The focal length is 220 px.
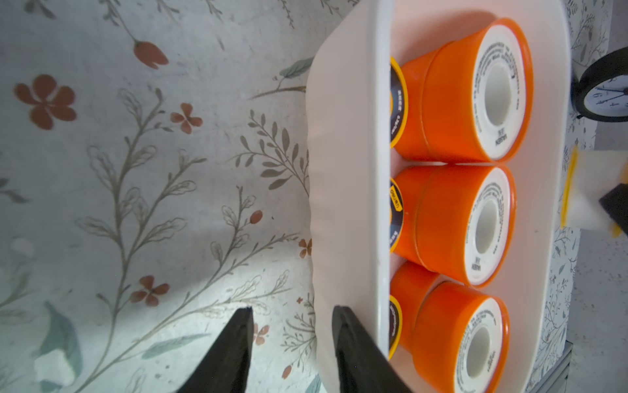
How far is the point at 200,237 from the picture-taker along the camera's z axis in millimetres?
104

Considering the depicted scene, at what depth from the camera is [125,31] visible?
0.276 ft

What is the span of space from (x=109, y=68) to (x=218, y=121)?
4.1 cm

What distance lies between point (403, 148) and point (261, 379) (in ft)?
0.51

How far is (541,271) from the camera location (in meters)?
0.14

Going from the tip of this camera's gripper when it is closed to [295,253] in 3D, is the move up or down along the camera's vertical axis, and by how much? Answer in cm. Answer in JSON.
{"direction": "up", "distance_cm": 1.8}

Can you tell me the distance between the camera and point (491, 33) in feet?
0.34

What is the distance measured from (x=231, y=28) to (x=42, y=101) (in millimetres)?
75

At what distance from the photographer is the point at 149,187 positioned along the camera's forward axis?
9.4 cm

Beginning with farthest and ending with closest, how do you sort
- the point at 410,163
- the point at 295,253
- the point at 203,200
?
the point at 410,163, the point at 295,253, the point at 203,200

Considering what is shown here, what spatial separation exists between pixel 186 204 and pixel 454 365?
6.39 inches

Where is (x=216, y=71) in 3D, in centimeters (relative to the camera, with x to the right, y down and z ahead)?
(-3.8, -5.2, 10.0)

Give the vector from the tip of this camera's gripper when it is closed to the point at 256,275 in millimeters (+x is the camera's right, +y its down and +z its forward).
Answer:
(-23, -9, 24)

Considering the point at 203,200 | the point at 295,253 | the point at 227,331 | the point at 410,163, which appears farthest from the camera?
the point at 410,163

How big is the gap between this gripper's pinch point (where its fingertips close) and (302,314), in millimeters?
44

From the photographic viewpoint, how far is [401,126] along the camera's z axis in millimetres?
113

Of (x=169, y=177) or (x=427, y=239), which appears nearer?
(x=169, y=177)

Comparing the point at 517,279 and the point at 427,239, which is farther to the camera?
the point at 517,279

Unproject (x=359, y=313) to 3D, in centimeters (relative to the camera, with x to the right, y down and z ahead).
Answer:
(2.3, 4.3, 8.5)

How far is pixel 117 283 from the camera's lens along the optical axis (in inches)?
3.61

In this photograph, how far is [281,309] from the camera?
0.422ft

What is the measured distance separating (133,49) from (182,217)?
0.07 metres

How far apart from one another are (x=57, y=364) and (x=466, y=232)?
18.4 cm

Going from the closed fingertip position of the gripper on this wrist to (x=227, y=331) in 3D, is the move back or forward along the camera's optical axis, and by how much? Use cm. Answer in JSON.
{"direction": "back", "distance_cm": 1.7}

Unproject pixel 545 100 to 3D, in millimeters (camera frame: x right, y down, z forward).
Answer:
(149, -53, 133)

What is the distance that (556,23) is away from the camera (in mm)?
124
